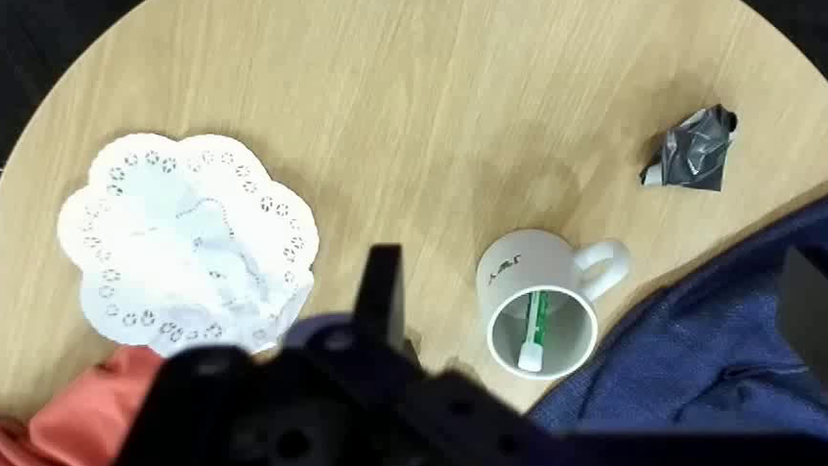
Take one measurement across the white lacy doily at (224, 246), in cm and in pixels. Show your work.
Real span ≈ 22.8 cm
Edges: (60, 242), (316, 249)
Apparent span = √((316 − 60)² + (249 − 242)²) = 256 px
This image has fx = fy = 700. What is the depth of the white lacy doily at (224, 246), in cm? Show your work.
Depth = focal length × real span ÷ apparent span = 700 × 22.8 ÷ 256 = 62.3 cm
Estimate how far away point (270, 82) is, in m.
0.59
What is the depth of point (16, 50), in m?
1.34
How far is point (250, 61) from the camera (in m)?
0.58
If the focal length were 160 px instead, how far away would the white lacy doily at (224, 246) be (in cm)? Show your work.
Depth = focal length × real span ÷ apparent span = 160 × 22.8 ÷ 256 = 14.2 cm
